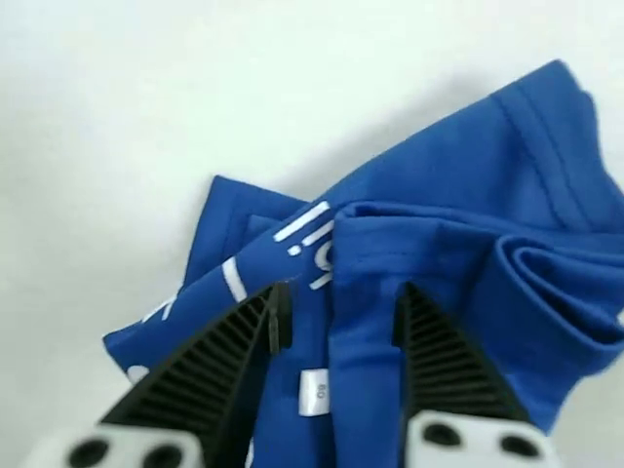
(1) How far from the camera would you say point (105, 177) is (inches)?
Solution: About 6.4 in
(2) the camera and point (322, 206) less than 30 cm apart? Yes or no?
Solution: Yes
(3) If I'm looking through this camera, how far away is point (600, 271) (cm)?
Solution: About 11.9 cm
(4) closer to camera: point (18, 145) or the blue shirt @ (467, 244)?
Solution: The blue shirt @ (467, 244)
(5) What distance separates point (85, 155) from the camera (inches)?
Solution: About 6.3 in
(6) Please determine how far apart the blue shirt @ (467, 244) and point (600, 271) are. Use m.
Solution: About 0.035 m
